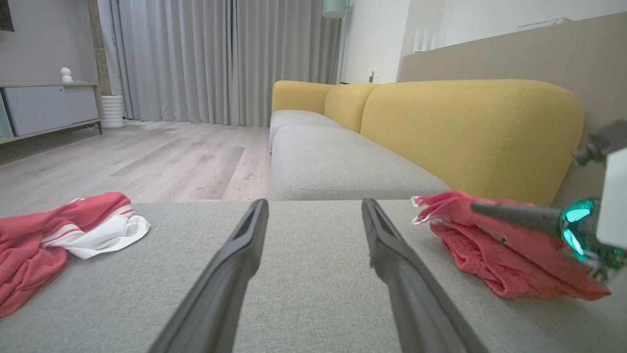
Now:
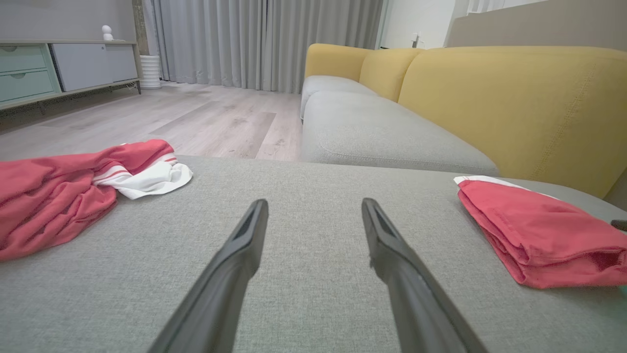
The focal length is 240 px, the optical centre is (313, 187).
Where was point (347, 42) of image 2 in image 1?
[310, 78]
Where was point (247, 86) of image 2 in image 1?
[215, 121]
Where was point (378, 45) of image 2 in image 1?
[339, 80]
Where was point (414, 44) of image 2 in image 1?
[370, 79]
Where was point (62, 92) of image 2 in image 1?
[15, 137]
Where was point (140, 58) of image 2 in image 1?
[101, 98]
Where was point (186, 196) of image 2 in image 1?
[142, 251]
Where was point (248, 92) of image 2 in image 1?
[216, 127]
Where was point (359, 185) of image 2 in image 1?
[319, 222]
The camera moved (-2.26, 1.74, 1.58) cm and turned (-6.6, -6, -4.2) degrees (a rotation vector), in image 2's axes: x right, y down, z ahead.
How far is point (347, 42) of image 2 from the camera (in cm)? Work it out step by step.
Match in image 1: (310, 78)
Lens distortion: small
Corrected for the turn = (310, 78) rotated by (6.6, 6, 4.2) degrees = (345, 43)
Shift in x = 345 - 347 = -2 px, too small to triangulate
Depth: about 329.2 cm
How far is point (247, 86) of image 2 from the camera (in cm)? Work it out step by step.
Match in image 1: (215, 121)
Lens distortion: small
Corrected for the turn = (215, 121) rotated by (6.6, 6, 4.2) degrees = (246, 87)
Shift in x = 246 - 247 = -1 px, too small to triangulate
Depth: about 350.9 cm
